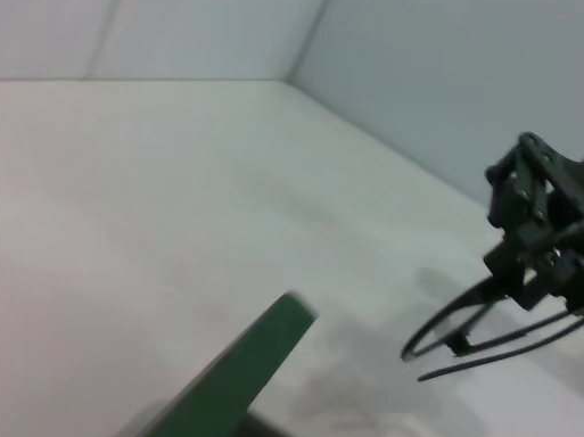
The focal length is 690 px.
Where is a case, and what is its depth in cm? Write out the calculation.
Position in the image: (241, 376)
Edge pixels: (206, 366), (247, 409)
Size in pixels = √((247 − 206)² + (409 − 366)²) = 59 px
Actual size ≈ 1.8 cm
Depth = focal length × actual size / size in pixels = 690 × 1.8 / 59 = 21.1 cm
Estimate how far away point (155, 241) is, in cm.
42.5
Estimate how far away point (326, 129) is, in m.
0.831
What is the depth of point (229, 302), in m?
0.407
